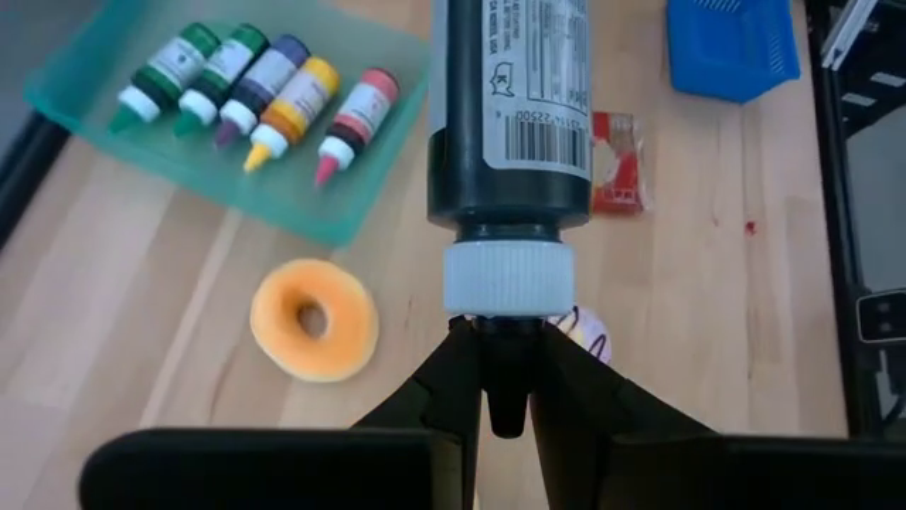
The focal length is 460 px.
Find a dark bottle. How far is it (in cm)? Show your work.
Position in the image: (511, 101)
Endpoints: (429, 158), (591, 158)
Span in pixels = 591 - 429 = 162 px
Real span ~ 3.5 cm
Distance from the camera = focal length * real span / span in pixels = 460 * 3.5 / 162 = 9.9 cm
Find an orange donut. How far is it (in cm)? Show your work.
Position in the image: (326, 359)
Endpoints: (270, 275), (362, 367)
Span in pixels = sqrt((362 - 270)**2 + (367 - 275)**2) = 130 px
Real span ~ 9.6 cm
Distance from the camera = focal length * real span / span in pixels = 460 * 9.6 / 130 = 34.0 cm
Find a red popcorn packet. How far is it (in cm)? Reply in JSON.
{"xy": [617, 182], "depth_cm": 43.2}
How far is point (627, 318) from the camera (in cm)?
40.4
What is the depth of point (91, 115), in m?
0.377
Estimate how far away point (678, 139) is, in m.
0.480
